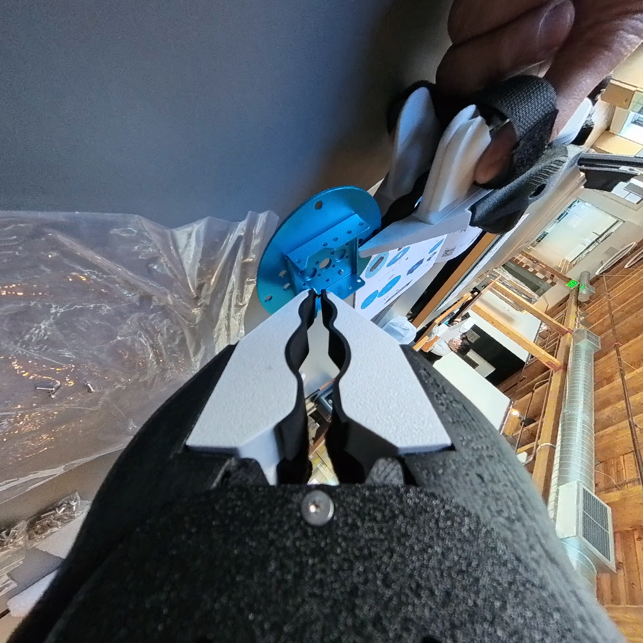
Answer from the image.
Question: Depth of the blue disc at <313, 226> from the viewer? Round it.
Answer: Roughly 12 centimeters.

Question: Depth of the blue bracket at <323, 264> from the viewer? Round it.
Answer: Roughly 15 centimeters.

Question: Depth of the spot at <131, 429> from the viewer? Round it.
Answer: Roughly 21 centimeters.

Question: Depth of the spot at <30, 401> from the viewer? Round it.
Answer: Roughly 13 centimeters.

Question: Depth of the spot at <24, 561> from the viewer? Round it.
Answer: Roughly 23 centimeters.

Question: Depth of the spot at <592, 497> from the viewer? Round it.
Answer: Roughly 270 centimeters.

